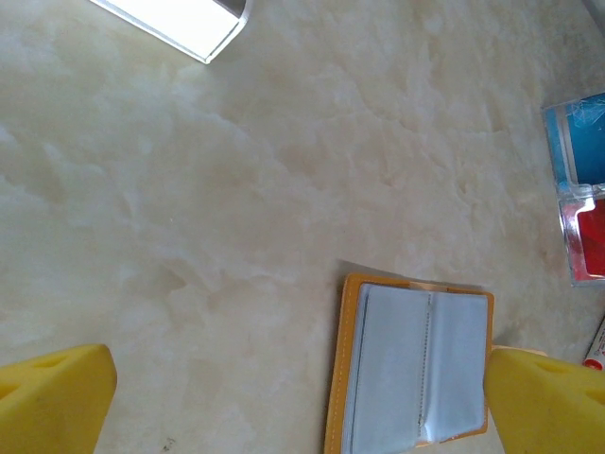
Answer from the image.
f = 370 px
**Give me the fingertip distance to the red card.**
about 0.423 meters

